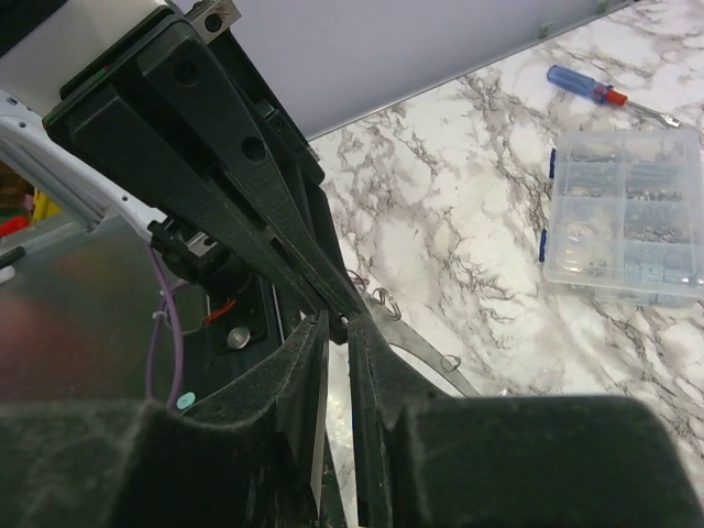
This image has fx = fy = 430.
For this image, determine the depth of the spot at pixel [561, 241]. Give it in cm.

The spot at pixel [561, 241] lies at roughly 42.9 cm from the camera.

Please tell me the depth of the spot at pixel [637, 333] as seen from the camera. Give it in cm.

The spot at pixel [637, 333] has a depth from the camera of 39.6 cm.

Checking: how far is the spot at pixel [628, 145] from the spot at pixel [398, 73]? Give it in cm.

A string stretched from the spot at pixel [628, 145] to the spot at pixel [398, 73] would measure 38.7 cm.

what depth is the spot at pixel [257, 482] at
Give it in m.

The z-distance from the camera to the spot at pixel [257, 482] is 0.055 m.

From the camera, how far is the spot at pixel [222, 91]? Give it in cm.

The camera sees the spot at pixel [222, 91] at a depth of 14.4 cm.

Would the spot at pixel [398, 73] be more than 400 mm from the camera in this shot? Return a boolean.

true

